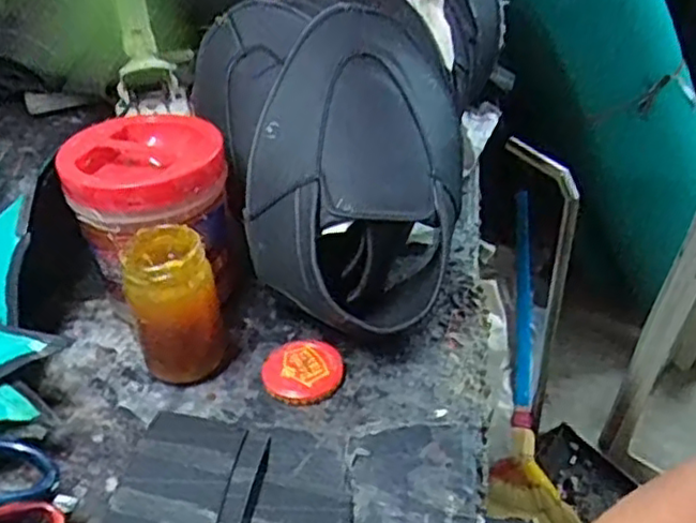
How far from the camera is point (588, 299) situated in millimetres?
1624

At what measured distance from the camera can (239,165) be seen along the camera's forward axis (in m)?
0.587

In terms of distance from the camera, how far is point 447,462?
0.477 meters

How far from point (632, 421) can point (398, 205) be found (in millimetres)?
981

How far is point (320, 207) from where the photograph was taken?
0.536m

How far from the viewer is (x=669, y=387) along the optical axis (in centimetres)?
157.2

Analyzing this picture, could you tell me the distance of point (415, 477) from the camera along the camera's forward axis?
0.470 metres

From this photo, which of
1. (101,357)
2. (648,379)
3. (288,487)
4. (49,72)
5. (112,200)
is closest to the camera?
(288,487)

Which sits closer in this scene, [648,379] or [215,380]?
[215,380]

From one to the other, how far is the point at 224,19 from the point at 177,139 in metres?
0.120

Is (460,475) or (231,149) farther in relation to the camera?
(231,149)

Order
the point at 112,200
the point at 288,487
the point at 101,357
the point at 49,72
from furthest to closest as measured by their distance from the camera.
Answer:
the point at 49,72 → the point at 101,357 → the point at 112,200 → the point at 288,487

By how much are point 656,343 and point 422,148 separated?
2.796ft

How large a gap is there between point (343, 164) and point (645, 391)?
0.981 meters

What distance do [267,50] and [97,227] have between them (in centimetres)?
20.0

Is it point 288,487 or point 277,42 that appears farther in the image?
point 277,42

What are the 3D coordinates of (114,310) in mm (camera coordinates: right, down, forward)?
(-195, 41, 614)

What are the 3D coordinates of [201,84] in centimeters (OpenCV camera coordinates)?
(-12.4, -15.0, 62.4)

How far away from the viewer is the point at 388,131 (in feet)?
1.834

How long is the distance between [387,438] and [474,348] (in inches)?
4.29

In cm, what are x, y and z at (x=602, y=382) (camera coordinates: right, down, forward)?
(53.3, 25.3, 154.1)

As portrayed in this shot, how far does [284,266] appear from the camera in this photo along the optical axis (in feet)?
1.784

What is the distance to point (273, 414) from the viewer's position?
1.704 ft
